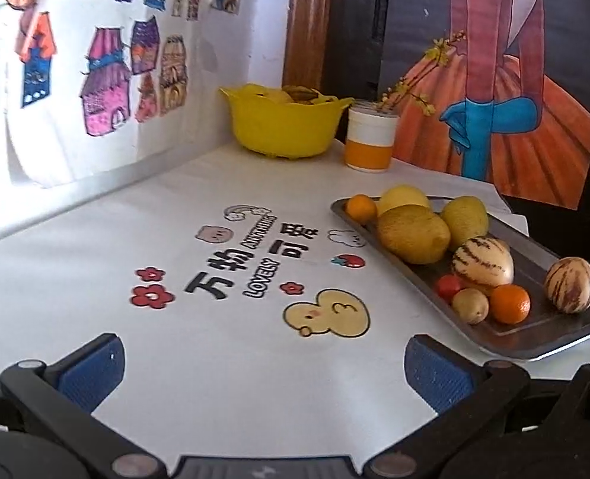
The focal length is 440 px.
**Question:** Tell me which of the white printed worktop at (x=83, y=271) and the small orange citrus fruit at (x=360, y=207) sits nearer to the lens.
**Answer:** the white printed worktop

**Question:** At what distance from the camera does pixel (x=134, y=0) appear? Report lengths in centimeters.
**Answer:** 39.1 cm

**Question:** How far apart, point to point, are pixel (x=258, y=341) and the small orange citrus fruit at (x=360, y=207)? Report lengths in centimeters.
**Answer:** 23.3 cm

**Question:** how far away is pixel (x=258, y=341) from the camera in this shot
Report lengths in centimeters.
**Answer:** 26.8 cm

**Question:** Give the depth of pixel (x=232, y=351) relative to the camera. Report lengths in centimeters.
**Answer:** 25.3 cm

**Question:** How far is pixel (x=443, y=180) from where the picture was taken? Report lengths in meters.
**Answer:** 0.708 m

